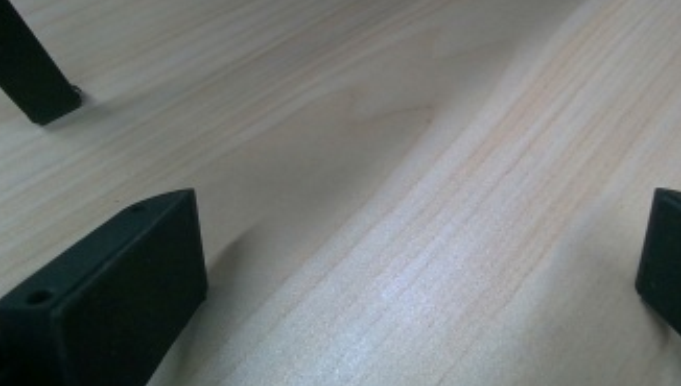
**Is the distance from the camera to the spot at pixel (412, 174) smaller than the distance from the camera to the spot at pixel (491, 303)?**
no

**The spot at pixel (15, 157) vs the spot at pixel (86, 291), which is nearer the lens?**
the spot at pixel (86, 291)

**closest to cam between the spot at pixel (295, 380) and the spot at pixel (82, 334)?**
the spot at pixel (82, 334)

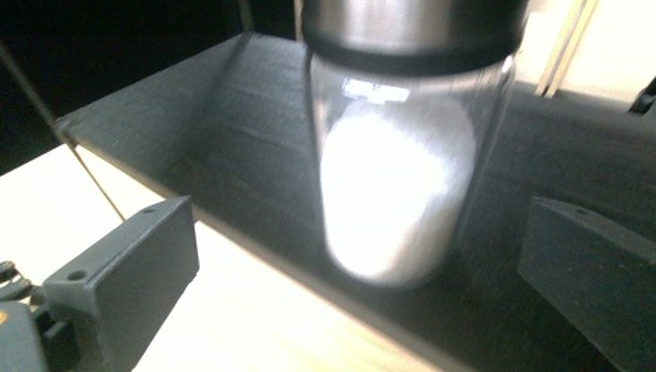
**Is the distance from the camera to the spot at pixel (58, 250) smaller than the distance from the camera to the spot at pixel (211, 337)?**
no

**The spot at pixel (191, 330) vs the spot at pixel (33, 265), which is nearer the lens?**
the spot at pixel (191, 330)

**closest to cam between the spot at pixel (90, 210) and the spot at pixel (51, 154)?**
the spot at pixel (90, 210)

